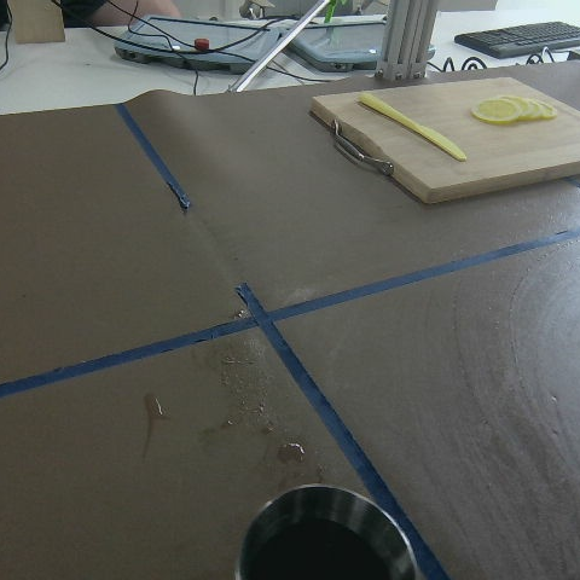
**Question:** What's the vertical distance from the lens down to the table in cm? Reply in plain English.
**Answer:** The camera is at 26.1 cm.

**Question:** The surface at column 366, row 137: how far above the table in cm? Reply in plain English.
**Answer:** Its height is 1.5 cm.

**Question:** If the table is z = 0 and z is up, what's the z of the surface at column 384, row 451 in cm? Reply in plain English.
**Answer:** It's 0.0 cm up.

